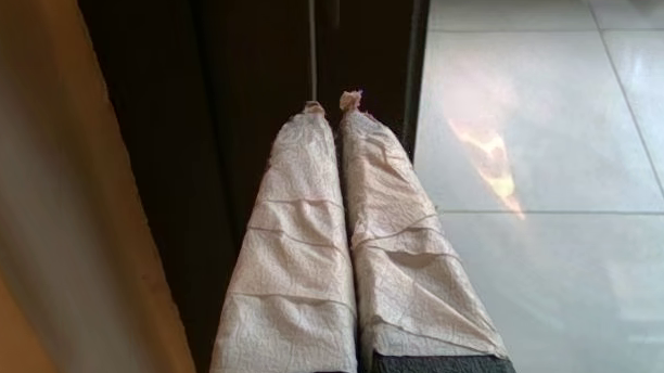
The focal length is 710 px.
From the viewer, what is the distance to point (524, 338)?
1.22m

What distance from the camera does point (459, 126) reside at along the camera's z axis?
1515mm

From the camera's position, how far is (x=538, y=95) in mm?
1557

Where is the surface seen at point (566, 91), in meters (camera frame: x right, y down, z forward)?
(0.500, -0.205, 1.564)

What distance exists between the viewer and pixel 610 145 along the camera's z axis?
4.843 feet

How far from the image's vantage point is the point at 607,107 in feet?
5.04

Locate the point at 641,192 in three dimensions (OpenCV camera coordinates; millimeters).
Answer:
(589, 11, 1411)

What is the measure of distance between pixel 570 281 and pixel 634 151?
0.35 meters

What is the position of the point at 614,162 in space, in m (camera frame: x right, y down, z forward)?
(0.555, -0.049, 1.451)

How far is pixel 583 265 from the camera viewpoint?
131.6cm

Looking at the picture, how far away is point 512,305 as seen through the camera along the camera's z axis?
125.8 centimetres

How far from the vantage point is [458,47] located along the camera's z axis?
64.28 inches

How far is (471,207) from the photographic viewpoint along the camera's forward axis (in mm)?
1388
